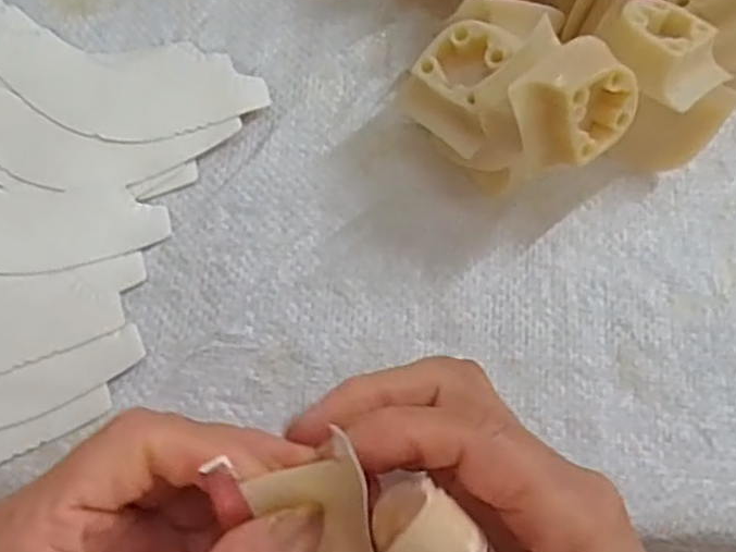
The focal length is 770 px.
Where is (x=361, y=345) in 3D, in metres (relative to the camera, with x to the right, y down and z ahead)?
(-0.003, 0.025, 0.289)

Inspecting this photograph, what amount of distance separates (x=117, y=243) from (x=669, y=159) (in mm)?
217

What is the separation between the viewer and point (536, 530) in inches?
7.38

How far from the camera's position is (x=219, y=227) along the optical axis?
0.966 feet

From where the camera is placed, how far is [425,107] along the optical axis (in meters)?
0.282

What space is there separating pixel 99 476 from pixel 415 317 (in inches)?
5.52

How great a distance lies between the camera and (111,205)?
0.289 m

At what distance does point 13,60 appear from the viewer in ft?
0.985

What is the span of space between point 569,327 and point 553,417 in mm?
35

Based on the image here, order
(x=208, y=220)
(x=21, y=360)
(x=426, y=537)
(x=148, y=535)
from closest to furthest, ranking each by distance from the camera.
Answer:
(x=426, y=537)
(x=148, y=535)
(x=21, y=360)
(x=208, y=220)

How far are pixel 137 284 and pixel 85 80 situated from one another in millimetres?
88

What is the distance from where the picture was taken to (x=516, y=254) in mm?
307

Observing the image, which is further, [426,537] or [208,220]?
[208,220]

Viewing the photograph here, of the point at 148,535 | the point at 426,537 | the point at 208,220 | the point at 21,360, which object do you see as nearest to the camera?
the point at 426,537

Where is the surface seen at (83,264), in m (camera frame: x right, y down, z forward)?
(-0.106, -0.004, 0.282)

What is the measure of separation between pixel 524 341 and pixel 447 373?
8.4cm

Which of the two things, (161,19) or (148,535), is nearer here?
(148,535)

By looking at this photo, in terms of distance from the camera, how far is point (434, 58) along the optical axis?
0.276 meters

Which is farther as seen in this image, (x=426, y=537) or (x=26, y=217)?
(x=26, y=217)

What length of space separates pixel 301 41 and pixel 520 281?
0.134 m

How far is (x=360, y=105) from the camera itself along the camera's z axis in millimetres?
314

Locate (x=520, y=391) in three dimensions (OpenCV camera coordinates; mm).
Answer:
(56, 42, 291)

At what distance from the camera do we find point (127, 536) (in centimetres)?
20.6
